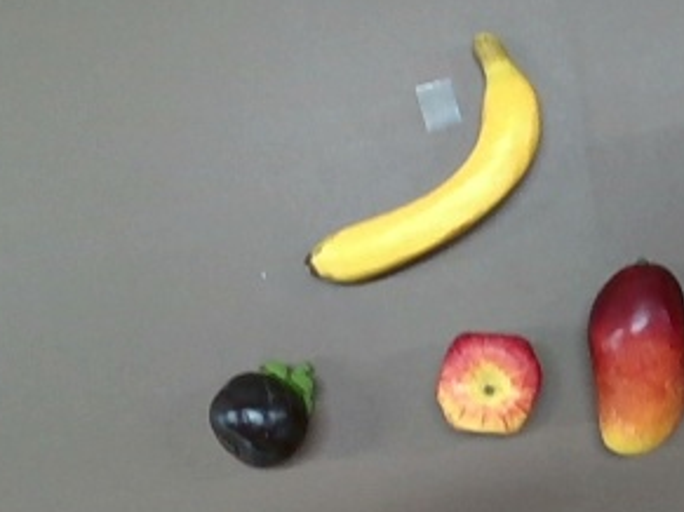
Along the camera's viewing axis, the spot at pixel [198, 344] is 634 millimeters out.
The real-world distance between the spot at pixel [410, 142] and the spot at pixel [198, 344] is approximately 196 millimeters.
Straight-line distance, the spot at pixel [151, 207] to the spot at pixel [102, 99]: 78 millimeters.
The camera is separated from the spot at pixel [666, 109] by 579 millimeters.
Measured from the camera, the spot at pixel [151, 207] is 639 millimeters away.
The range from the camera to the spot at pixel [128, 81] is 641 millimeters.
